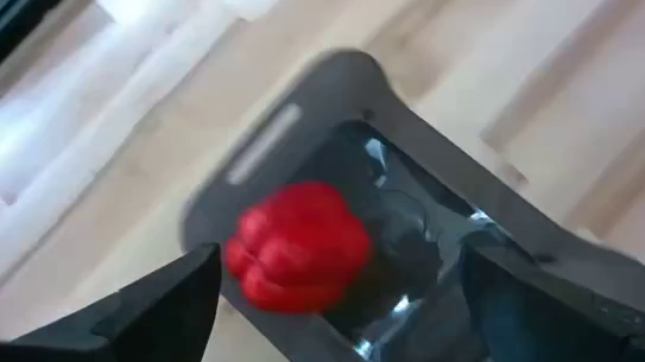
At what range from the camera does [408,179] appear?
10.43 inches

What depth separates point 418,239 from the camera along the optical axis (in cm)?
25.9

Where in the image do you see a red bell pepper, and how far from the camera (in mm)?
[298,247], 189 mm

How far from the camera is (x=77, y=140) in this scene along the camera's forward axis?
293 mm

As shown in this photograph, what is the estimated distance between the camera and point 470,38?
27.8cm

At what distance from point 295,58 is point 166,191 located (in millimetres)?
137

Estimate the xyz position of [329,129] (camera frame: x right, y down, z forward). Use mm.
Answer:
(5, -36, 273)

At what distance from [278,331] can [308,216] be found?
0.103 meters

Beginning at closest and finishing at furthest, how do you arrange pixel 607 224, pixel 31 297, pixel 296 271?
pixel 296 271, pixel 607 224, pixel 31 297

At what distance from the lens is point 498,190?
0.258 meters

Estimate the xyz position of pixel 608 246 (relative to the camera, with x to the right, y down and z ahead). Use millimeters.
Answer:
(183, 42, 250)

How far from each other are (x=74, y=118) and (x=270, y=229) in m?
0.214

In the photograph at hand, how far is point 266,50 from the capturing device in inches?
11.42

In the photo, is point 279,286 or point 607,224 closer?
point 279,286

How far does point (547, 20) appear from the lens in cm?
27.5

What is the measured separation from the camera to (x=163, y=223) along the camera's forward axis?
27.7 cm

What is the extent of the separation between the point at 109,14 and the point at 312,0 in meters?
0.166

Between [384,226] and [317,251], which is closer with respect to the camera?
[317,251]
